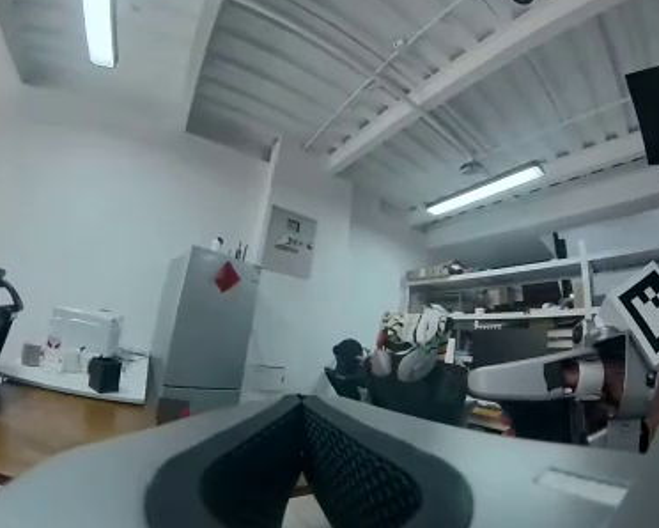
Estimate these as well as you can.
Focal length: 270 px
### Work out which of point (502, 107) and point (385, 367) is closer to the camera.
Point (385, 367) is the nearer one.

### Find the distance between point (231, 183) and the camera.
Estimated at 2.30 meters.

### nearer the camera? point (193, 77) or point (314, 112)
I'd say point (193, 77).

